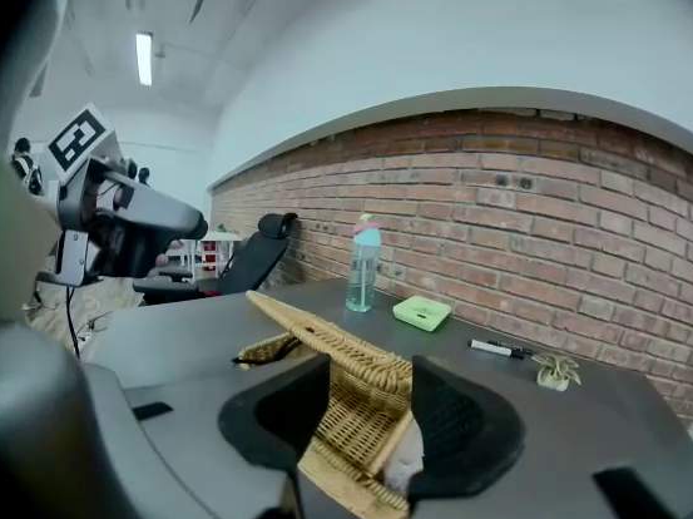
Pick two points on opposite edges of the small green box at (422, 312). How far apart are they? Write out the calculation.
Actual span ~ 13.1 cm
Opposite edges: (400, 303), (442, 320)
Span in pixels = sqrt((442 - 400)**2 + (320 - 303)**2) = 45 px
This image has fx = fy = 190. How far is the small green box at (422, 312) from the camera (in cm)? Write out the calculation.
Depth = focal length * actual span / span in pixels = 190 * 13.1 / 45 = 55.3 cm
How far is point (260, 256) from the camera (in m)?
0.916
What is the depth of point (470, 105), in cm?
44.1
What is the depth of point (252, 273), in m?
0.849
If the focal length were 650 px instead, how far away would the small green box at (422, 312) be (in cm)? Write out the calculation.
Depth = focal length * actual span / span in pixels = 650 * 13.1 / 45 = 189.2 cm
